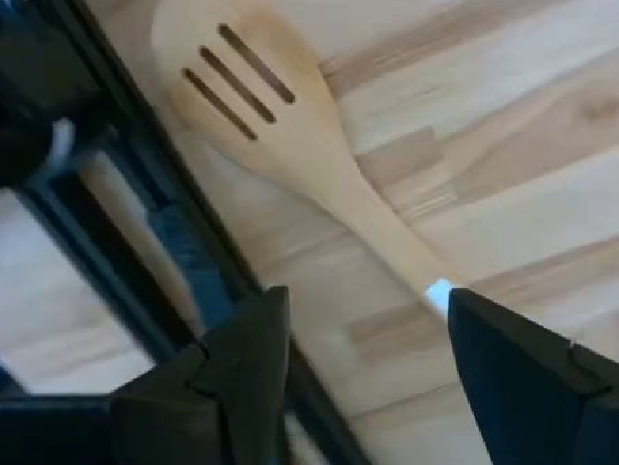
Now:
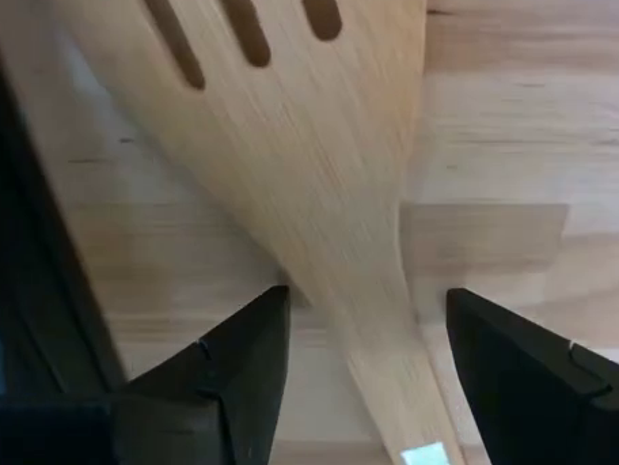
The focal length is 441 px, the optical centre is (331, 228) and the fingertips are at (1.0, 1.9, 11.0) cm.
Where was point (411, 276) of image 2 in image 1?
[380, 188]
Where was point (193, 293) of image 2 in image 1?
[289, 235]
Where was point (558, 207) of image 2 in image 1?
[427, 128]
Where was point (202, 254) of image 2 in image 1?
[287, 214]
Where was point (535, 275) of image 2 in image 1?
[438, 165]
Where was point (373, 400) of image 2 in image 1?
[395, 261]
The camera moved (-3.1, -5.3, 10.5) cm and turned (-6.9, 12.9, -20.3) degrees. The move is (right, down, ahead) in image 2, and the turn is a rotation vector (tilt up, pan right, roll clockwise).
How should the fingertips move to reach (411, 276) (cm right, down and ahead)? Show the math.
Match in image 1: (380, 188)
Lens distortion: small
With the camera's turn undone = (380, 188) rotated by (6.9, -12.9, 20.3) degrees = (303, 137)
Shift in y = 137 - 276 = -139 px
Pixels from centre = 137 - 228 = -91 px
Depth = (focal length × move down - pixels from centre × move ahead) / shift = (441 × (-5.3) - (-91) × 10.5) / (-139) = (-2337.3 - (-955.5)) / (-139) = -1381.8 / (-139) = 9.9 cm
Right of the camera = (x - centre x) × depth / focal length = (411 - 331) × 9.9 / 441 = 1.8 cm
Down from the camera = (y - centre y) × depth / focal length = (276 - 228) × 9.9 / 441 = 1.1 cm
Offset = (right, down, depth) - fingertips = (1.8, 1.1, 9.9) - (1.0, 1.9, 11.0) = (0.8, -0.8, -1.1) cm
Is that point where the fingertips would close? maybe
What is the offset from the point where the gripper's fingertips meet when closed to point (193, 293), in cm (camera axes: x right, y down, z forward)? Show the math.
Match in image 1: (289, 235)
Lens distortion: small
With the camera's turn undone = (289, 235) rotated by (6.9, -12.9, 20.3) degrees = (196, 148)
Shift in y = 148 - 293 = -145 px
Pixels from centre = 148 - 228 = -80 px
Depth = (focal length × move down - pixels from centre × move ahead) / shift = (441 × (-5.3) - (-80) × 10.5) / (-145) = (-2337.3 - (-840)) / (-145) = -1497.3 / (-145) = 10.3 cm
Right of the camera = (x - centre x) × depth / focal length = (193 - 331) × 10.3 / 441 = -3.2 cm
Down from the camera = (y - centre y) × depth / focal length = (293 - 228) × 10.3 / 441 = 1.5 cm
Offset = (right, down, depth) - fingertips = (-3.2, 1.5, 10.3) - (1.0, 1.9, 11.0) = (-4.2, -0.4, -0.7) cm
Is that point where the fingertips would close? maybe
